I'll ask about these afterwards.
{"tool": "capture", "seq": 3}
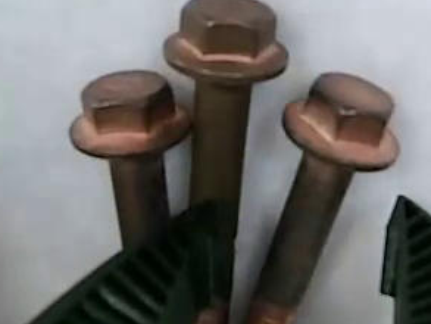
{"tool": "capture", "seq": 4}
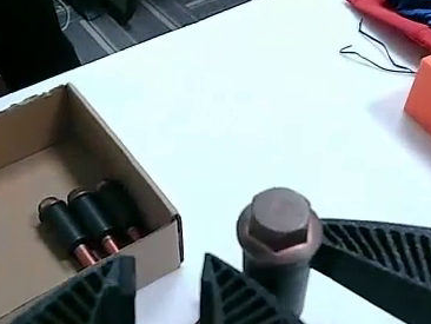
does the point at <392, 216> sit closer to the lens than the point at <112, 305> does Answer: No.
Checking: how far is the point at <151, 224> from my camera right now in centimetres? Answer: The camera is 34.2 cm from the point at <151, 224>.
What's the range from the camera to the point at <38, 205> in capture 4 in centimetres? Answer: Looks like 35.2 cm.
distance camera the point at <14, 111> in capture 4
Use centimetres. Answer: It's 37.3 cm away.
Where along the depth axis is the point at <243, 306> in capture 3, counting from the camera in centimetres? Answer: Maybe 14.3 cm.
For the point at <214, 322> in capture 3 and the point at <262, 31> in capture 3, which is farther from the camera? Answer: The point at <214, 322> in capture 3 lies farther out.
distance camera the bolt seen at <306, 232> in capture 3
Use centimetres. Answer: It's roughly 11.9 cm from the lens.
